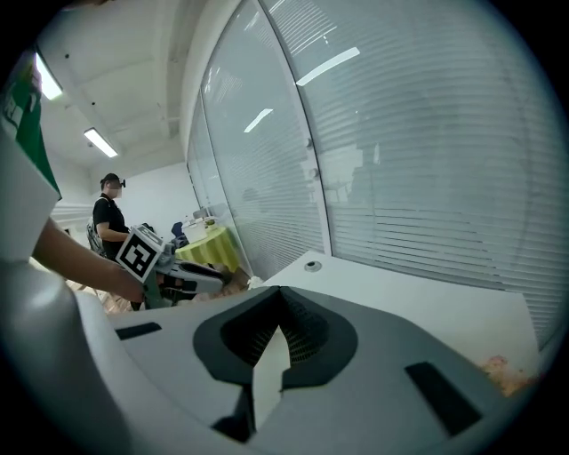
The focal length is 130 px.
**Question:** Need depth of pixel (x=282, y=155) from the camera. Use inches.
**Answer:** 21.1 in, roughly.

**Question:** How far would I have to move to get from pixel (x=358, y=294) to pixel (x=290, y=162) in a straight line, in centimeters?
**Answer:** Roughly 52.2 cm.

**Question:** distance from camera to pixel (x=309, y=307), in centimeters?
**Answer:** Looks like 7.1 cm.

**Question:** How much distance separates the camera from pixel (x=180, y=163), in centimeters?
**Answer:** The depth is 343.8 cm.

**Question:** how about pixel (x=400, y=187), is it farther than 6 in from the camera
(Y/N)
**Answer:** Y

